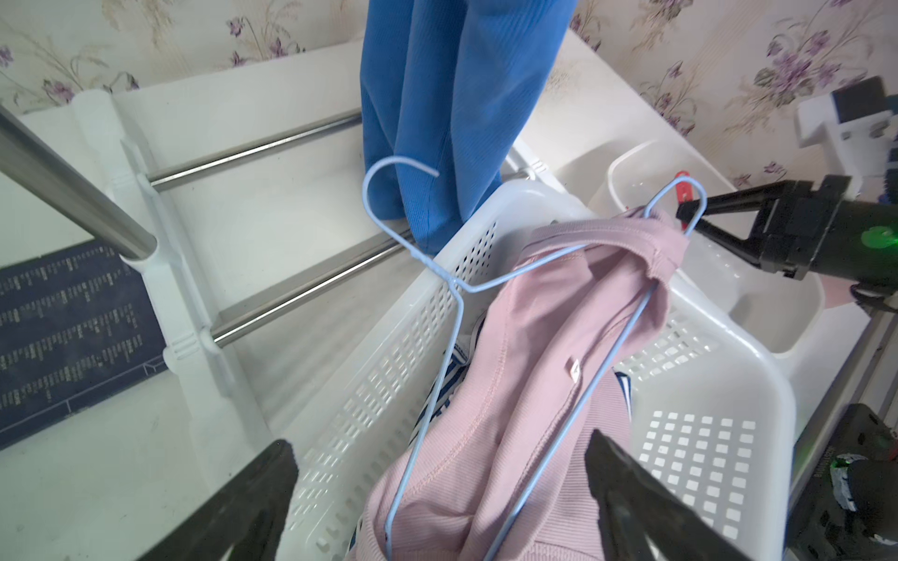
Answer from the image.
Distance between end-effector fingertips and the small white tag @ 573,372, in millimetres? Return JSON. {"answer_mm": 157}
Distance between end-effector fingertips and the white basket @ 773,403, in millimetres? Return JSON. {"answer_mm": 274}
